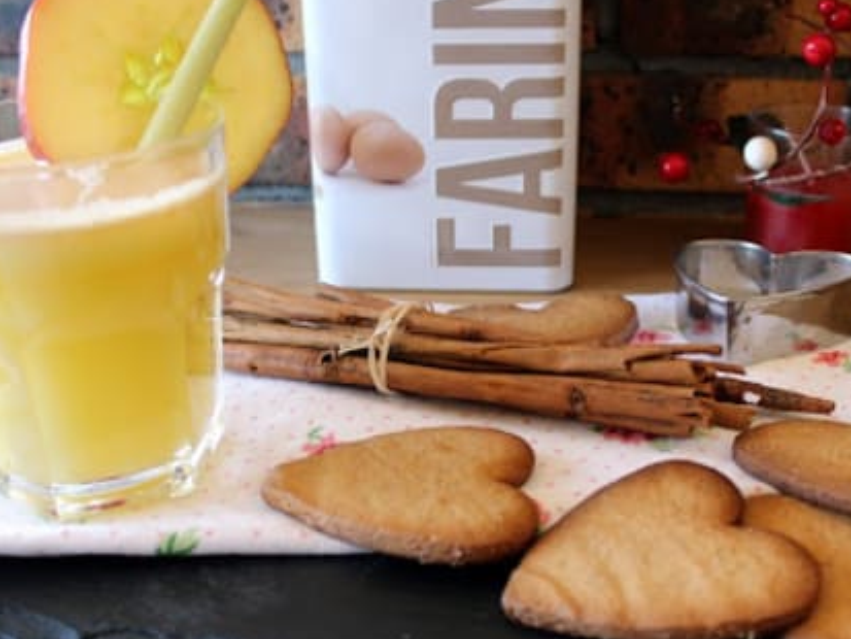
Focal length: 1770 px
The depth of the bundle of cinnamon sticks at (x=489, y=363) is 47.6 cm.
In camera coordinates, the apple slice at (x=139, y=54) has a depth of 43.7 cm.
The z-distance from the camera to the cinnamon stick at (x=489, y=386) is 47.0 cm.
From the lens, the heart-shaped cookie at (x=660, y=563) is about 39.5 cm away.
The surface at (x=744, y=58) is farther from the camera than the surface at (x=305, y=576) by 20.6 cm.
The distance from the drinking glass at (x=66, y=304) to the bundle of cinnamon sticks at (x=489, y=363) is 11.9 cm.
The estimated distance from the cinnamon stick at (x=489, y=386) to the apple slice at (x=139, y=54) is 12.4 cm.
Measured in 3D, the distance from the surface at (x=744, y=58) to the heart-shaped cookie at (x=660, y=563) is 27.6 cm.
